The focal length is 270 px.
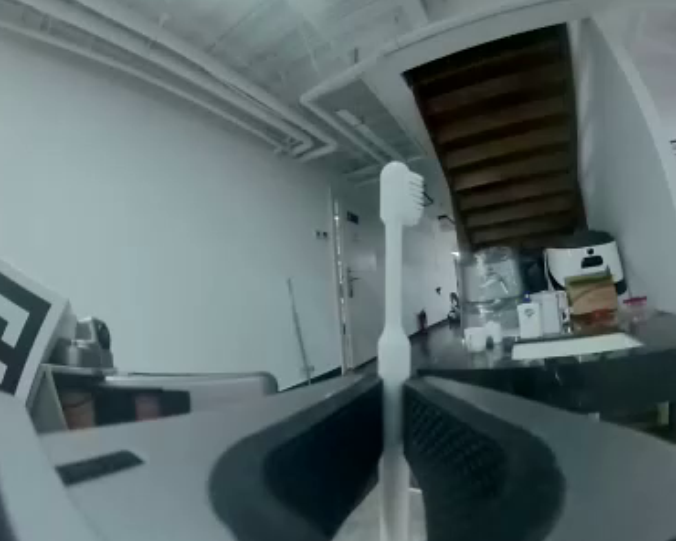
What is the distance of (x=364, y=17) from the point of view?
1.389 metres

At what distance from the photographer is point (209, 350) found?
1831 millimetres

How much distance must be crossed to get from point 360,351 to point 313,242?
53.14 inches

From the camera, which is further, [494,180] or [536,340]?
[494,180]

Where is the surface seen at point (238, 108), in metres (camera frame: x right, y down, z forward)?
(-0.889, -1.322, 2.116)

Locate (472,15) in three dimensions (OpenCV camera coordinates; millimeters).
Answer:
(701, -1492, 1087)

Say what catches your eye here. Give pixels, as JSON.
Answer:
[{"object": "white toothbrush", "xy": [395, 329]}]

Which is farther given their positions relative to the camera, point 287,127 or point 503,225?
point 503,225

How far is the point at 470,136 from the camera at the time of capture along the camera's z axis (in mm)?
1973

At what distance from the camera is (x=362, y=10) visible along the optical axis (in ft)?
4.374

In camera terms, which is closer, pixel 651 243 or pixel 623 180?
pixel 651 243

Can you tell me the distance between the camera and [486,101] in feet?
5.682

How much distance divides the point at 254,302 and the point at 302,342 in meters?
0.578

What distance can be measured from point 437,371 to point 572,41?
92.58 inches

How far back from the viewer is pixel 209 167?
198.6 centimetres

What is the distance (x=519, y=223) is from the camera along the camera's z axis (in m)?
2.585

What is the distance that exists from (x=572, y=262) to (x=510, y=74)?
1.523 metres

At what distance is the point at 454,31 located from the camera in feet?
4.004
